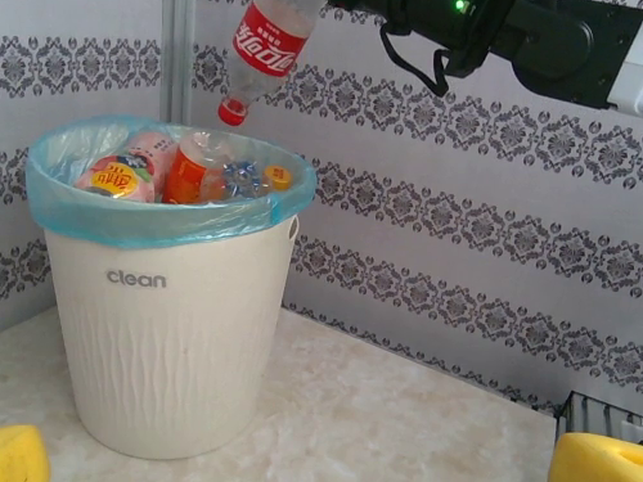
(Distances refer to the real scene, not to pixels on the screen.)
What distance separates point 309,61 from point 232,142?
242 millimetres

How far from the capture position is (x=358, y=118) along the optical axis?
0.757 m

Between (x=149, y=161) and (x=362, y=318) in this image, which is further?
(x=362, y=318)

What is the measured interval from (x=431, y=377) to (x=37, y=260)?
593mm

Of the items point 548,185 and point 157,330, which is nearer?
point 157,330

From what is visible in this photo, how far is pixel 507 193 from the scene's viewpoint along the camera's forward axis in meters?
0.702

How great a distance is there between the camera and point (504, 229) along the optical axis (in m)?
0.718

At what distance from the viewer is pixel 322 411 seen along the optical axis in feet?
2.047

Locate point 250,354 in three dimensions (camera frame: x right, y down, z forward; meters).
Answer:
(-0.074, 0.117, 0.515)

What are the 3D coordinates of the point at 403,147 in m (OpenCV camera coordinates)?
(0.116, -0.134, 0.742)

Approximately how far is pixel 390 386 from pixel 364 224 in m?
0.254

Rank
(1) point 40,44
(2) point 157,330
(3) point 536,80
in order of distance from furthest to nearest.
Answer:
(1) point 40,44 → (2) point 157,330 → (3) point 536,80

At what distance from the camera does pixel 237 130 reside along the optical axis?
2.779 feet

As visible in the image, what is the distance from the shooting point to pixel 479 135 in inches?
27.35

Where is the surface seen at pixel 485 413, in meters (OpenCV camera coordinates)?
(0.219, 0.231, 0.674)

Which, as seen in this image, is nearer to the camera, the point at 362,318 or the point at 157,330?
the point at 157,330

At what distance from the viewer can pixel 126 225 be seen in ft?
1.271

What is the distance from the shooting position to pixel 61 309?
0.459 m

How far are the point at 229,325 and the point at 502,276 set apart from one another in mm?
435

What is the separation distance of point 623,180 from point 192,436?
59.2 centimetres

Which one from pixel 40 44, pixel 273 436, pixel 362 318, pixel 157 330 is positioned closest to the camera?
pixel 157 330

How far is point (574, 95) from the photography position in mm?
333

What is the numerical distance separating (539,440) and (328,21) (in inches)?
24.79
